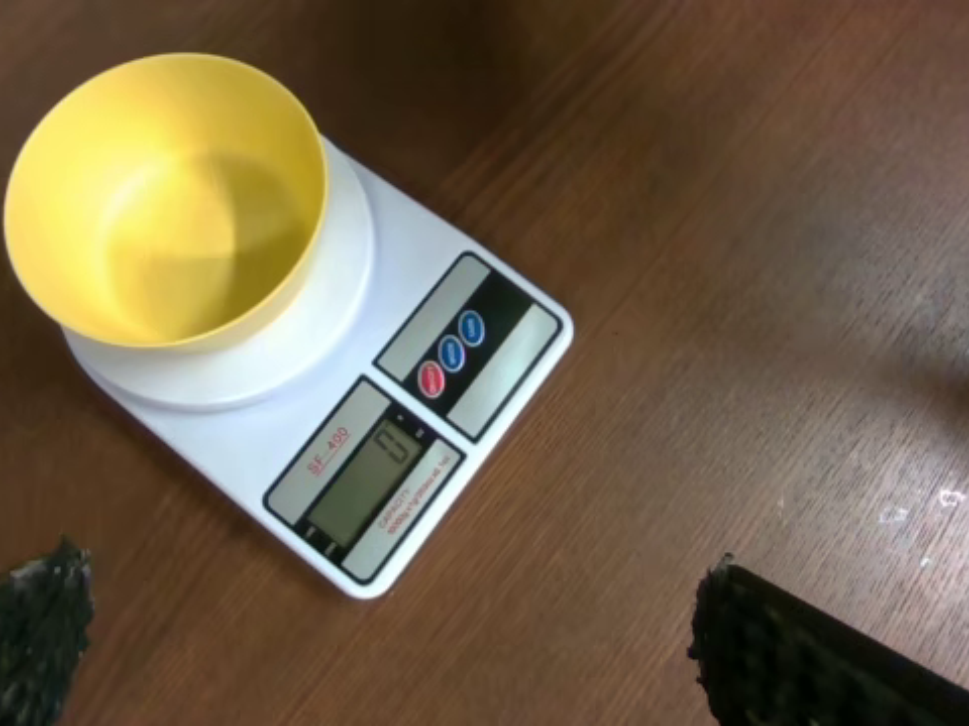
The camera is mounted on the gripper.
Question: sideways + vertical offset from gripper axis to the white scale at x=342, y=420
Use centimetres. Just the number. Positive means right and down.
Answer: (-2.5, 7.0)

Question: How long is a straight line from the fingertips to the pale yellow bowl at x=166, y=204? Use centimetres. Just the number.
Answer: 23.7

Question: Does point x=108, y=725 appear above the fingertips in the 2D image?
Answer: no

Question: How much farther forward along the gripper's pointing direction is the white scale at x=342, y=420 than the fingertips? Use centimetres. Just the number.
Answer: 16.5

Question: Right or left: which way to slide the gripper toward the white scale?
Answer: left

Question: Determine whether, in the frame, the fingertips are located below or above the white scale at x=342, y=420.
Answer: below

